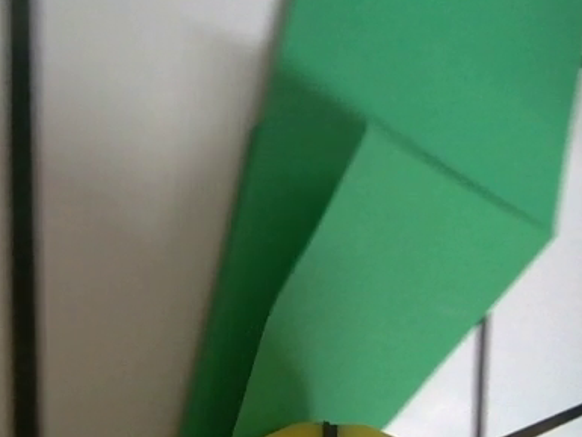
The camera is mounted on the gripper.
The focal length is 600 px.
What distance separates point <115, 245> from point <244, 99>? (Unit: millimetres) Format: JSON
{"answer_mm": 31}
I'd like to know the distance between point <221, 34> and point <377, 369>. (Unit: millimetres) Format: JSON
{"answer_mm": 61}
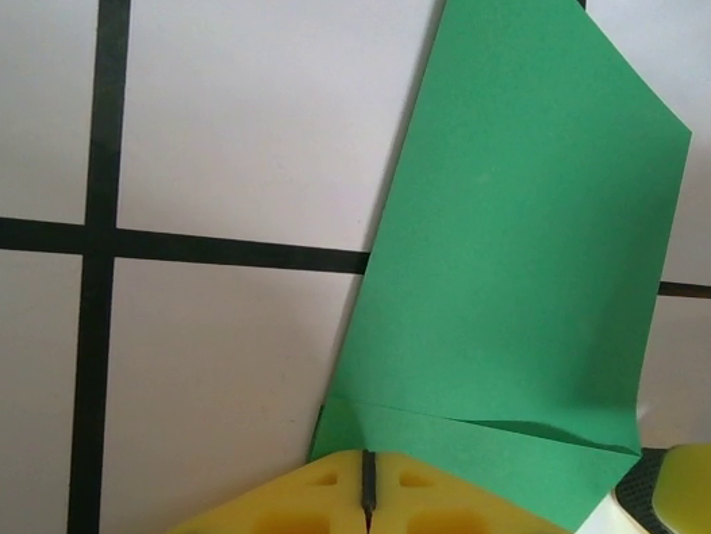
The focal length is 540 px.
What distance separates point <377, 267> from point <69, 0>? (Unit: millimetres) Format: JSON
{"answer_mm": 60}
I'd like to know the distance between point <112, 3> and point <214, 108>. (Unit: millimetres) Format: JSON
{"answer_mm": 18}
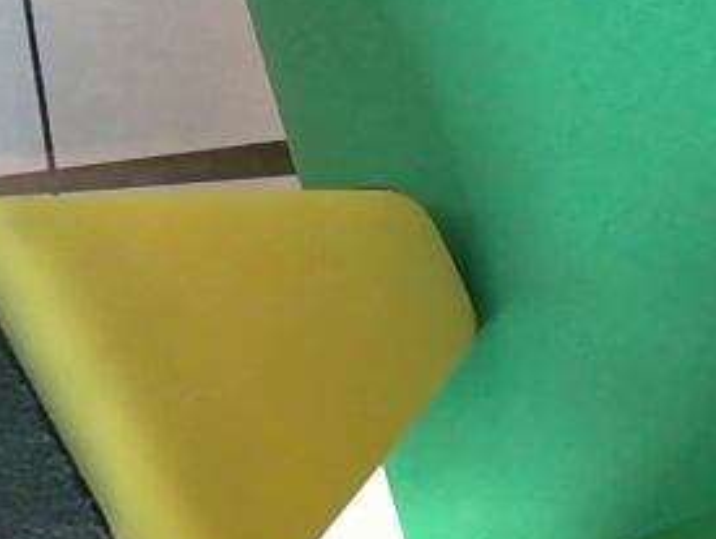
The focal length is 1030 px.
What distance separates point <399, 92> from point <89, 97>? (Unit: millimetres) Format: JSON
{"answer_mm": 81}
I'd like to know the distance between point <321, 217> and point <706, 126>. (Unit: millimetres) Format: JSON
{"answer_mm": 31}
